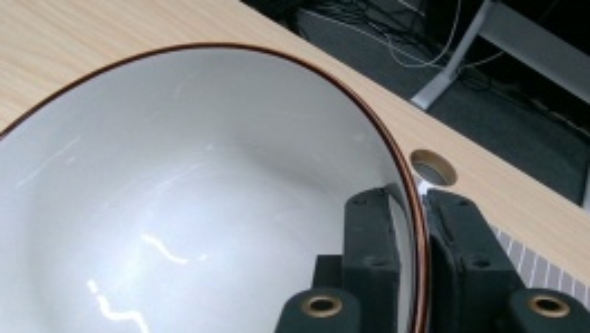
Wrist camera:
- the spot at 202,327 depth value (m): 0.144
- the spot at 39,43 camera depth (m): 0.403
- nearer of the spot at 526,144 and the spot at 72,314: spot at 72,314
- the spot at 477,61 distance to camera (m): 2.040
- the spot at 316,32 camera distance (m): 2.019
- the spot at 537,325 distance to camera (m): 0.058
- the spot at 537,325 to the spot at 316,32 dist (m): 2.041
